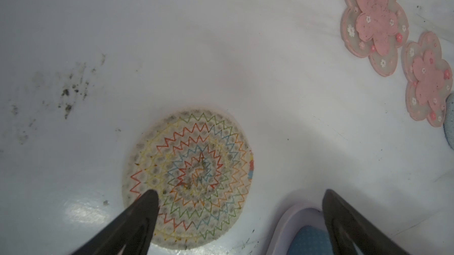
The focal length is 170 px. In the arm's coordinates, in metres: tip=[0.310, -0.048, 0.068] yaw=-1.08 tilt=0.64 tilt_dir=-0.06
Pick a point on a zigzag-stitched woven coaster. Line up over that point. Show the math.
Zigzag-stitched woven coaster: pixel (191, 159)
Spot straight below the gripper: (213, 170)
Error right in the image ≈ -0.018 m
Error up in the image ≈ 0.011 m
Image right, in the arm's axes = (cos(yaw), sin(yaw)) = (cos(-1.08), sin(-1.08)) = (0.471, -0.882)
Image up, in the arm's axes = (-sin(yaw), cos(yaw)) = (0.882, 0.471)
Move = error right * image right + error up * image up = -0.018 * (0.471, -0.882) + 0.011 * (0.882, 0.471) = (0.001, 0.021) m
Goal = tip + move = (0.310, -0.048) + (0.001, 0.021) = (0.311, -0.027) m
Distance to move = sqrt(0.001^2 + 0.021^2) = 0.021 m
Lined up already (within 0.02 m)? 0.021 >= 0.02, so no
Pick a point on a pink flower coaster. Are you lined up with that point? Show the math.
Pink flower coaster: pixel (427, 71)
Spot straight below the gripper: (213, 170)
Error right in the image ≈ 0.371 m
Error up in the image ≈ 0.113 m
Image right, in the arm's axes = (cos(yaw), sin(yaw)) = (cos(-1.08), sin(-1.08)) = (0.471, -0.882)
Image up, in the arm's axes = (-sin(yaw), cos(yaw)) = (0.882, 0.471)
Move = error right * image right + error up * image up = 0.371 * (0.471, -0.882) + 0.113 * (0.882, 0.471) = (0.274, -0.274) m
Goal = tip + move = (0.310, -0.048) + (0.274, -0.274) = (0.584, -0.322) m
Distance to move = sqrt(0.274^2 + (-0.274)^2) = 0.387 m
Lined up (within 0.02 m)? 0.387 >= 0.02, so no
